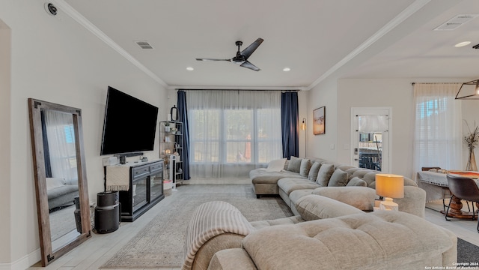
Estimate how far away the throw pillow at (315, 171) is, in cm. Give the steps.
Edge pixels: (317, 161), (311, 181)
Actual span ≈ 39.9 cm
Span in the image = sqrt((317 - 311)^2 + (181 - 161)^2) = 21 px
Focal length ≈ 210 px
Distance from the camera = focal length * actual span / span in the image = 210 * 39.9 / 21 = 399.0 cm
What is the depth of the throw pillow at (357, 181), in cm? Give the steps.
Edge pixels: (346, 184), (367, 184)
Actual span ≈ 26.6 cm
Span in the image = 367 - 346 = 21 px
Distance from the camera = focal length * actual span / span in the image = 210 * 26.6 / 21 = 266.0 cm
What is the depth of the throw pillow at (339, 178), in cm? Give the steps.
Edge pixels: (329, 179), (348, 179)
Actual span ≈ 28.2 cm
Span in the image = 348 - 329 = 19 px
Distance from the camera = focal length * actual span / span in the image = 210 * 28.2 / 19 = 311.7 cm
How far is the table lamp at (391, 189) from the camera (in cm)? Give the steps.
Edge pixels: (389, 174), (389, 210)
Actual span ≈ 34.9 cm
Span in the image = 210 - 174 = 36 px
Distance from the camera = focal length * actual span / span in the image = 210 * 34.9 / 36 = 203.6 cm
